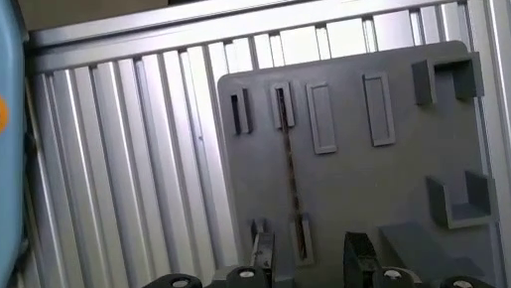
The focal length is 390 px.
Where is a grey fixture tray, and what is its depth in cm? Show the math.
Pixel: (383, 127)
Endpoints: (232, 202), (481, 165)
Size in pixels = √((481 - 232)² + (202 - 165)²) = 252 px
Actual size ≈ 20.8 cm
Depth = focal length · actual size / size in pixels = 390 · 20.8 / 252 = 32.2 cm
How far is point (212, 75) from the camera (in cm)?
33.4
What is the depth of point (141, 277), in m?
0.342
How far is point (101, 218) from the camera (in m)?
0.342
